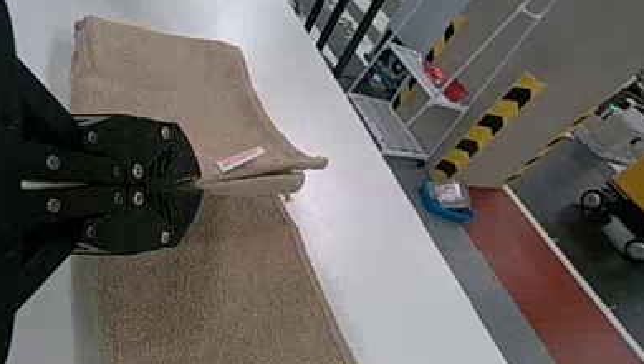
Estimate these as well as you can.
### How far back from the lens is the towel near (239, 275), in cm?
27.7

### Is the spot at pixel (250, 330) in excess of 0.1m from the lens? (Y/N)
Y

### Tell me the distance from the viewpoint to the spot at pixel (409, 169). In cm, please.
225.8

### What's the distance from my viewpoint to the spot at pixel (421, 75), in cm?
199.8

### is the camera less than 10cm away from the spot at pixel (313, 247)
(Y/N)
N

